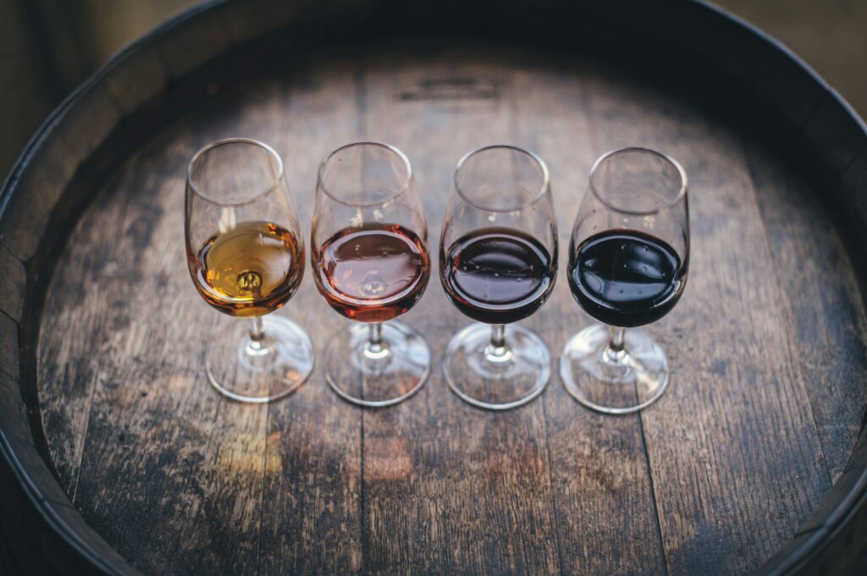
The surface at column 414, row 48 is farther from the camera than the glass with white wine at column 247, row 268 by 16 centimeters.
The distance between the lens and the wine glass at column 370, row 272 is 73 centimeters.
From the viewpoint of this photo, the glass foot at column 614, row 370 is 76 centimeters away.
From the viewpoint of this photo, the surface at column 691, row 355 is 75 centimeters away.
